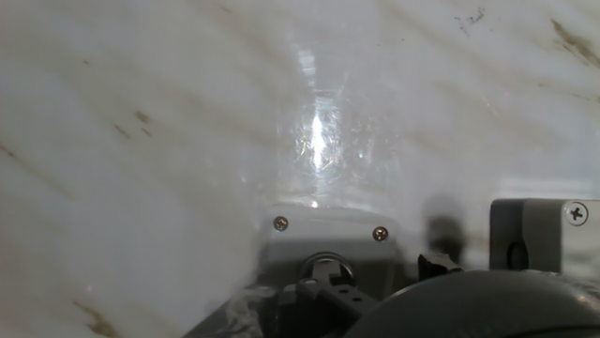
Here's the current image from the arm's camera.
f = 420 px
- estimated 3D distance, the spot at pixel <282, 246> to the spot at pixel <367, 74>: 14.2cm.
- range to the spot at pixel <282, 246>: 22.2cm.
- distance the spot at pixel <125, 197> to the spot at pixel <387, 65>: 20.3cm.
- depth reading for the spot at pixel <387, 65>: 29.7cm.
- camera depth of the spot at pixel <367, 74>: 29.7cm.
